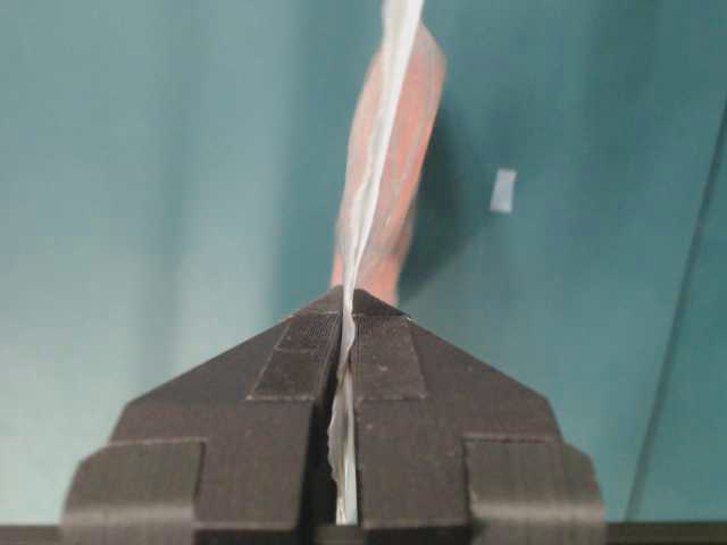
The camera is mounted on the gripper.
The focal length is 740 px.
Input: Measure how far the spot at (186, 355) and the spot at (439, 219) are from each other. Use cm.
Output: 13.8 cm
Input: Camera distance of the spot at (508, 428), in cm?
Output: 8.2 cm
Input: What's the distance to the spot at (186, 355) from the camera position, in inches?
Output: 14.1 in
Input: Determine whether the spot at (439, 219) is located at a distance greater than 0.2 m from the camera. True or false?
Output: true
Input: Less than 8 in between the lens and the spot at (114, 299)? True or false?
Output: false
